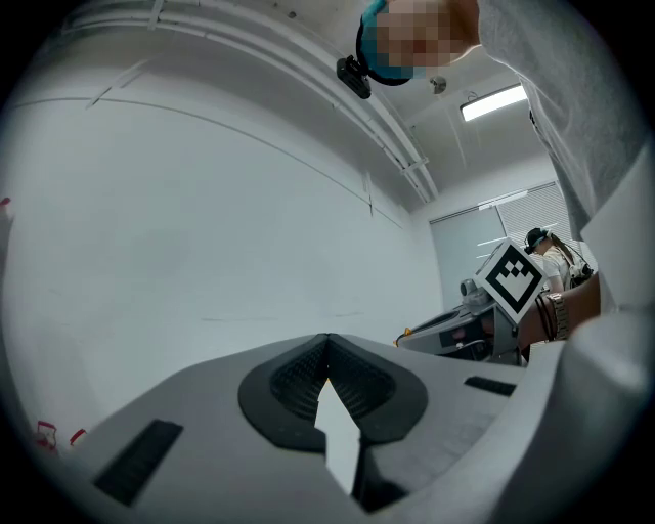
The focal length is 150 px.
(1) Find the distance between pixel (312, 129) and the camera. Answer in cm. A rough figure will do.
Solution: ~112 cm
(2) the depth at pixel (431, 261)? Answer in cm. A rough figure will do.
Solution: ~200 cm
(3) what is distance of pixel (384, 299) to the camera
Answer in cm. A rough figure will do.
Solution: ~130 cm
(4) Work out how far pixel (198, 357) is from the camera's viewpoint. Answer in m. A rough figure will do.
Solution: ~0.44 m
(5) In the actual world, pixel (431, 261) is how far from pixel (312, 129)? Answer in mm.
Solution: ~2205 mm
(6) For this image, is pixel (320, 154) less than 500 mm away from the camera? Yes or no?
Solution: no
